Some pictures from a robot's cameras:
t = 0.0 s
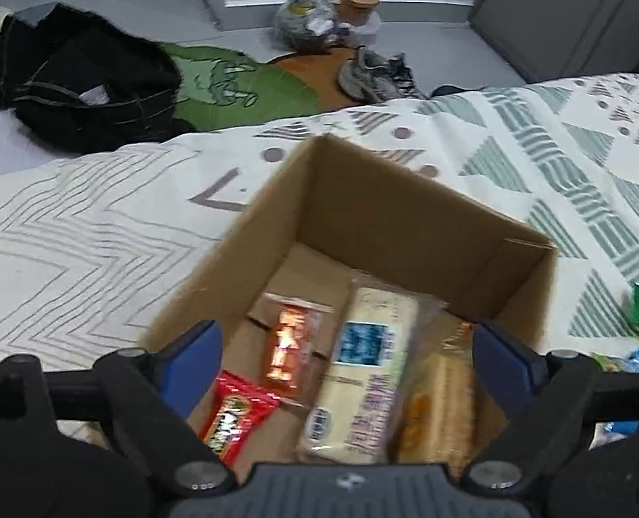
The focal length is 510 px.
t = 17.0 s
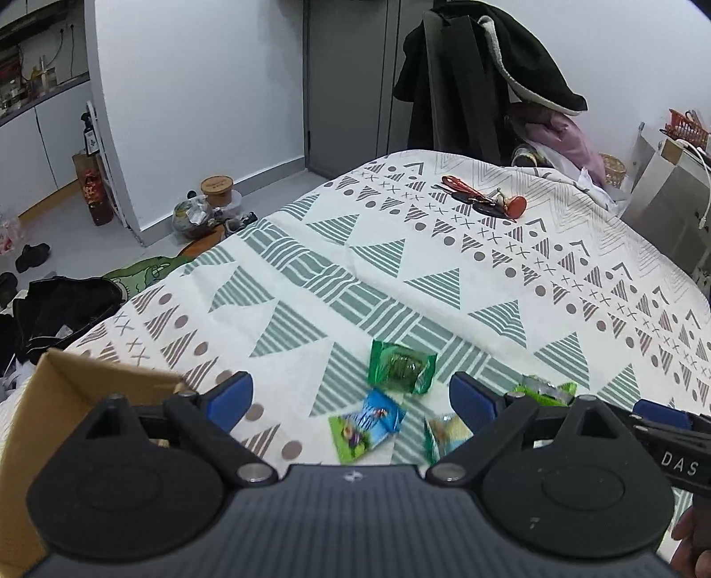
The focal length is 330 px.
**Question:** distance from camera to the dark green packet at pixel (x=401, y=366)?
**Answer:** around 10.6 in

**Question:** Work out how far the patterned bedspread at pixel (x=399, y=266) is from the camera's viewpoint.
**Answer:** around 15.8 in

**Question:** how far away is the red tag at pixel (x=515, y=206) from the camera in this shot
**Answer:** around 18.9 in

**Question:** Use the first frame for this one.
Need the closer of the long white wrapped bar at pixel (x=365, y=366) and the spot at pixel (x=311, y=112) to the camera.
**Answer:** the long white wrapped bar at pixel (x=365, y=366)

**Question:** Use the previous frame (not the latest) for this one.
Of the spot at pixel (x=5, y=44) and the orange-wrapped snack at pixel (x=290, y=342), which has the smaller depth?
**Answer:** the orange-wrapped snack at pixel (x=290, y=342)

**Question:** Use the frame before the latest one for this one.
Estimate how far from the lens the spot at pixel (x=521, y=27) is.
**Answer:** around 57.2 in

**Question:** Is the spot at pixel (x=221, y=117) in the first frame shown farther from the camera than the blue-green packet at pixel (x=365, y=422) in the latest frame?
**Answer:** yes

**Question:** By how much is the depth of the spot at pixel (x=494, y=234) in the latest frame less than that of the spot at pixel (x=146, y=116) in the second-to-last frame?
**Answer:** 15.4 in

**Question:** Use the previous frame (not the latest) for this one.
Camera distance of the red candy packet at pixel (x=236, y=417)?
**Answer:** around 9.9 in

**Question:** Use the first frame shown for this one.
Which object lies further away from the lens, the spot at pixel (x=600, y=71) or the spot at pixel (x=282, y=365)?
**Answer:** the spot at pixel (x=600, y=71)

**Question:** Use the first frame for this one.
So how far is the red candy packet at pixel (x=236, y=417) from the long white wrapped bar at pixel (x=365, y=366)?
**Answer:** around 2.9 in

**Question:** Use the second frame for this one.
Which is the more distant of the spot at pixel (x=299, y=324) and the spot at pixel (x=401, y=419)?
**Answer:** the spot at pixel (x=299, y=324)

